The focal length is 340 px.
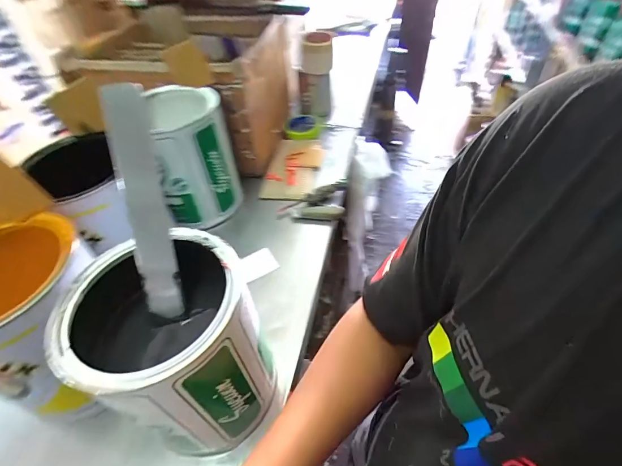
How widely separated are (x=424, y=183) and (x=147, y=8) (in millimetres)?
1842

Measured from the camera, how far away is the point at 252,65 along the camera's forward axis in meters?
0.617

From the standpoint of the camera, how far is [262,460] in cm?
28.6

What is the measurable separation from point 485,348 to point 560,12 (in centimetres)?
155.8

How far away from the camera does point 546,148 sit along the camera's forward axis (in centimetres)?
18.8

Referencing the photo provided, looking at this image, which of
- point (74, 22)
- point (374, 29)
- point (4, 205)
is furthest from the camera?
point (74, 22)

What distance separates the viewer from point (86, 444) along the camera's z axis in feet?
1.298

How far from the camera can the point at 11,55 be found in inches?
72.99

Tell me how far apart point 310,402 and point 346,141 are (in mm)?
647

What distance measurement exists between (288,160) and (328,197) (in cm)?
13.5

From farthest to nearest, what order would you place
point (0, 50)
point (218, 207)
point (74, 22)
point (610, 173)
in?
1. point (74, 22)
2. point (0, 50)
3. point (218, 207)
4. point (610, 173)

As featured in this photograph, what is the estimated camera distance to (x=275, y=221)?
0.648m

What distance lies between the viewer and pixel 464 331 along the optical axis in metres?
0.224

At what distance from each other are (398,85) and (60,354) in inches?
66.57

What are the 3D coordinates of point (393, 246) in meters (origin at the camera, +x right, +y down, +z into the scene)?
(0.445, 0.072, 1.850)

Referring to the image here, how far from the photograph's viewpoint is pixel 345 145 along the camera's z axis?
2.737 ft

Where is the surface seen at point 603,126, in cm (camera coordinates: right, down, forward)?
(14.7, -5.3, 17.1)

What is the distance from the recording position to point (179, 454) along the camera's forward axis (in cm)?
39.0

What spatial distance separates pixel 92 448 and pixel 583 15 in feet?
4.943

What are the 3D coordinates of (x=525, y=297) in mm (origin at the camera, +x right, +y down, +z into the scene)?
(115, 35, 184)

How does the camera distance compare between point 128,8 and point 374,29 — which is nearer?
point 128,8

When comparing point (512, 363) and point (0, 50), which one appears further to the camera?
point (0, 50)

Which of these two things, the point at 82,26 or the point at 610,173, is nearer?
the point at 610,173
